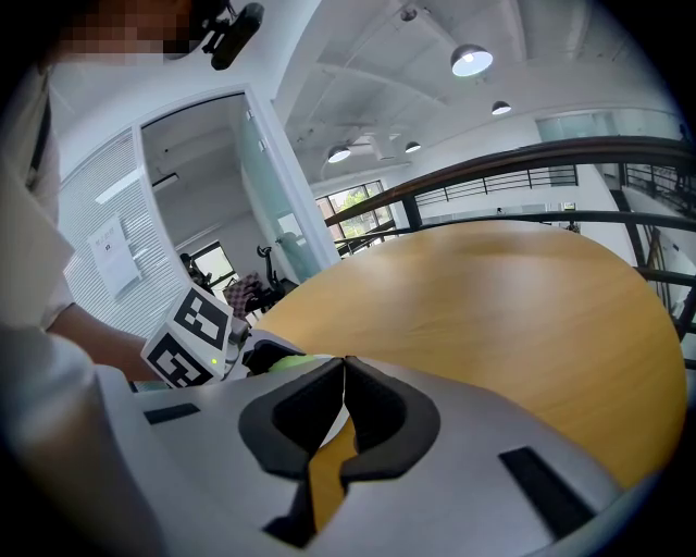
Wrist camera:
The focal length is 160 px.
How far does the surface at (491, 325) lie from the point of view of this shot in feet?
0.6 feet
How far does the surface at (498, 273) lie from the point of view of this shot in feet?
0.8 feet
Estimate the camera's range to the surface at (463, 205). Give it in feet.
17.0 feet
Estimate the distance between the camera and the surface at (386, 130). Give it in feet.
12.7 feet
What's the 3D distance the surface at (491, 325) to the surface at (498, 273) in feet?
0.5 feet
